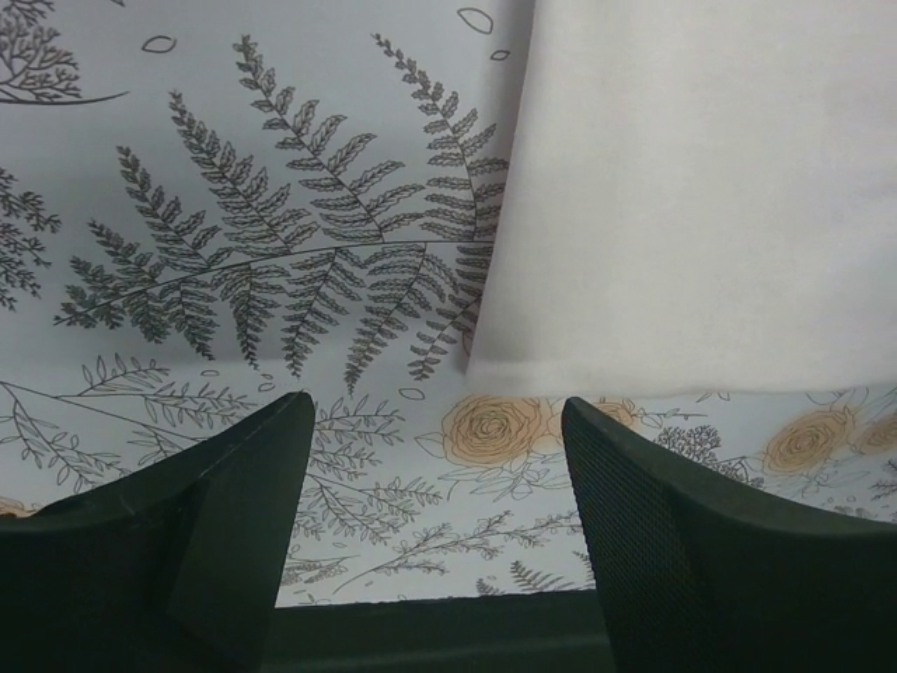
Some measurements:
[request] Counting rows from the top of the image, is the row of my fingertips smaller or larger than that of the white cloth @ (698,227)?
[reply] Larger.
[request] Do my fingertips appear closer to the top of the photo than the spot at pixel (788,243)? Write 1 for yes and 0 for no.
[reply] 0.
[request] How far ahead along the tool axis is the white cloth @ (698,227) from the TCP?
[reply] Roughly 48 mm.
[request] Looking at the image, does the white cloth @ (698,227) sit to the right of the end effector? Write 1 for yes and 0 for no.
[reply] 1
